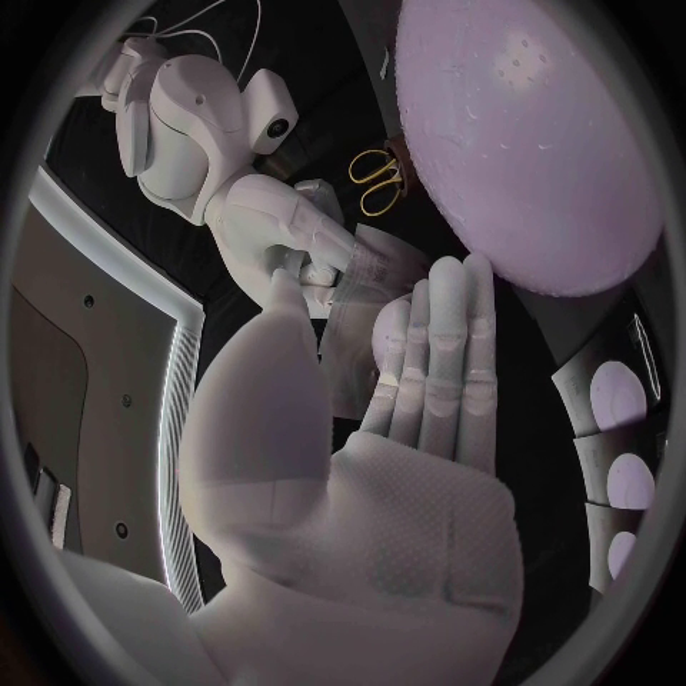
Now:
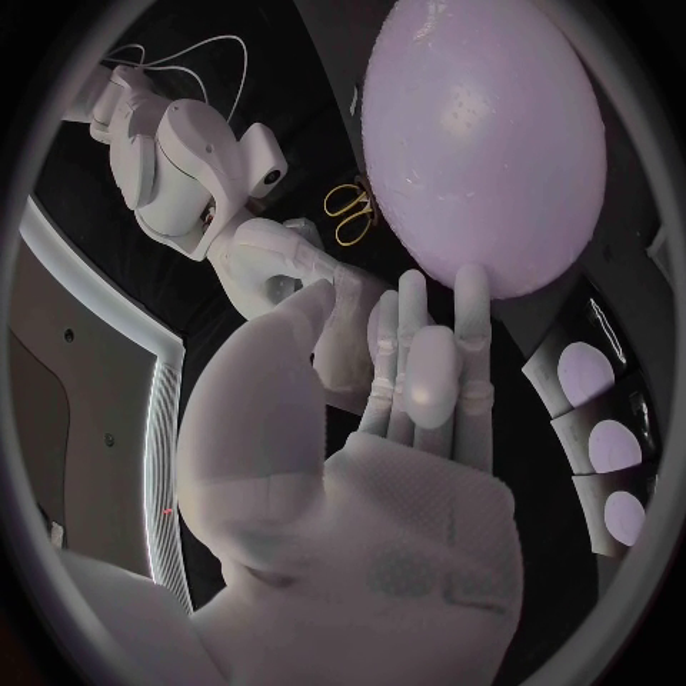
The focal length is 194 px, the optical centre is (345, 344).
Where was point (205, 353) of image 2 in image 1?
[224, 320]
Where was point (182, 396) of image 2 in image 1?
[200, 362]
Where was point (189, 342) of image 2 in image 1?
[209, 307]
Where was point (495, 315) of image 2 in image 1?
[529, 310]
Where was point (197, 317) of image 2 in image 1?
[219, 283]
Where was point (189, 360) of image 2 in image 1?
[208, 326]
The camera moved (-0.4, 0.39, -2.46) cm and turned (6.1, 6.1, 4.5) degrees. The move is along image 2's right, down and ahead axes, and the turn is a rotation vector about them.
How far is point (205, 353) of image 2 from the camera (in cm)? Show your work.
Match in image 1: (224, 320)
Lens distortion: too large to triangulate
Depth: about 115.2 cm
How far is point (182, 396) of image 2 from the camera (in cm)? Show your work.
Match in image 1: (200, 362)
Lens distortion: too large to triangulate
Depth: about 116.3 cm
